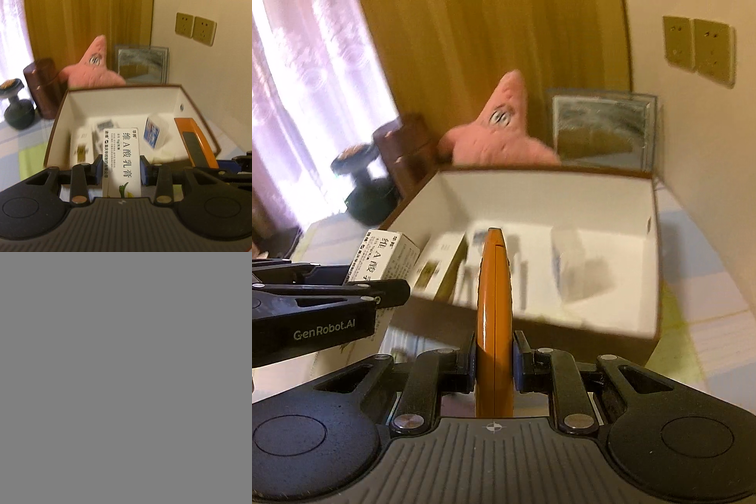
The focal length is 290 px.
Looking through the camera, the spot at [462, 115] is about 0.542 meters away.
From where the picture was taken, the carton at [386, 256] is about 0.186 meters away.
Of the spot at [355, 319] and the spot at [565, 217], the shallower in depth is the spot at [355, 319].
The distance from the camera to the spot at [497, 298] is 0.130 meters.
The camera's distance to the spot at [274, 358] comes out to 0.073 meters.
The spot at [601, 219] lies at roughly 0.424 meters from the camera.
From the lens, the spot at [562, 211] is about 0.439 meters away.
